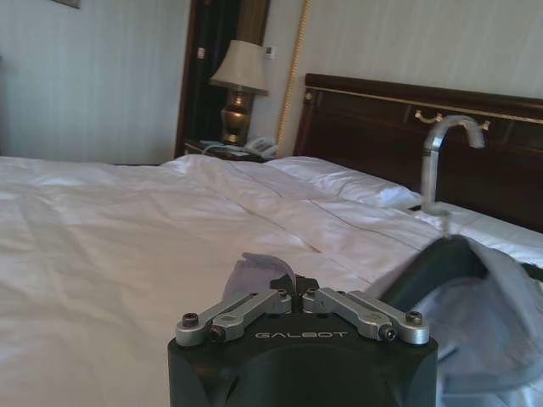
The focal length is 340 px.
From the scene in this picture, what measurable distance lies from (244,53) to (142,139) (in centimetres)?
166.1

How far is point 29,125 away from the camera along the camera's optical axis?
109.27 inches

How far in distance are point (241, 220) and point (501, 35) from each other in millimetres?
1486

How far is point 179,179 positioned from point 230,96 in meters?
1.309

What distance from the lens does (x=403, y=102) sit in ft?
5.906

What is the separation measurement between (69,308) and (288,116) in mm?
2164

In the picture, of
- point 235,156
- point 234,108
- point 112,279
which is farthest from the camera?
point 234,108

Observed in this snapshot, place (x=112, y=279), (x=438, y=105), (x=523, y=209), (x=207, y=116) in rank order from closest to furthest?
(x=112, y=279) < (x=523, y=209) < (x=438, y=105) < (x=207, y=116)

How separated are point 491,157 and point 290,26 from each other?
1634 millimetres

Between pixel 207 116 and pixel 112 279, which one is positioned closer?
pixel 112 279

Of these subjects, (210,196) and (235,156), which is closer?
(210,196)

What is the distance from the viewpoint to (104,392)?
1.346 feet

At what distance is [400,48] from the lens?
184.5 centimetres

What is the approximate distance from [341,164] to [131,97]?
227.9 centimetres

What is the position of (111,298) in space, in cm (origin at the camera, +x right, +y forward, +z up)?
(-28.1, 57.8, -15.7)

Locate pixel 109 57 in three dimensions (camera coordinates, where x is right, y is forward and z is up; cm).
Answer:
(-147.6, 299.7, 136.4)

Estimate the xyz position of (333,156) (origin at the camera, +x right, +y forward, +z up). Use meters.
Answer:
(0.391, 2.159, 0.333)

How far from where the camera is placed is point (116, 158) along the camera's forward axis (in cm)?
335.6

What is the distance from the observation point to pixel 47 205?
2.928 ft

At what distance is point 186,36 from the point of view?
11.081ft

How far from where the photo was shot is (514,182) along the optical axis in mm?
1477

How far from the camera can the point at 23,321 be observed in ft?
1.577

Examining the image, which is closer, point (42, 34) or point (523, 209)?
point (523, 209)
